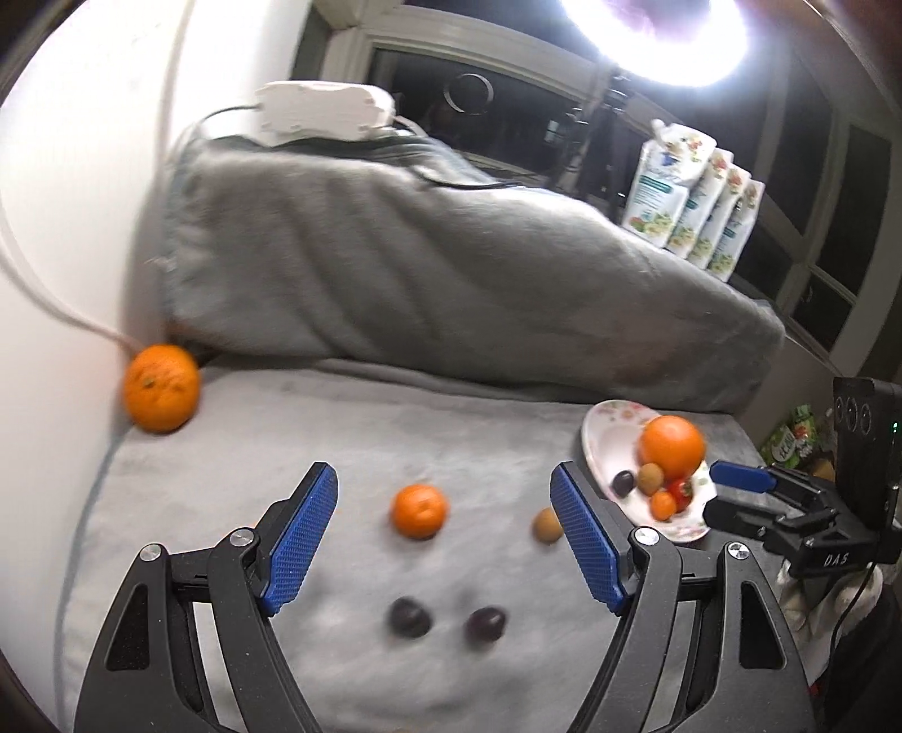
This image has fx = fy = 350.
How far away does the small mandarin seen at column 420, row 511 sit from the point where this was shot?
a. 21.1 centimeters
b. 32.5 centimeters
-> a
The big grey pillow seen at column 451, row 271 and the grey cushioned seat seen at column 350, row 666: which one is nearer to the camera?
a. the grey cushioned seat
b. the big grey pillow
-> a
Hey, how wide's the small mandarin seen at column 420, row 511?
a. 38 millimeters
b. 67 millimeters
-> a
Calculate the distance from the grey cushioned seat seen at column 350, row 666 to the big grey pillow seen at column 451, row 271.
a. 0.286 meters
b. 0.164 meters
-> a
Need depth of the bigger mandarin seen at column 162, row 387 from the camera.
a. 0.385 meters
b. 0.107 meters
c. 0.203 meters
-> c
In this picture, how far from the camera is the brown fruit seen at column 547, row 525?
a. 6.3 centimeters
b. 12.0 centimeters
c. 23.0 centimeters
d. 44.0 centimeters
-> c
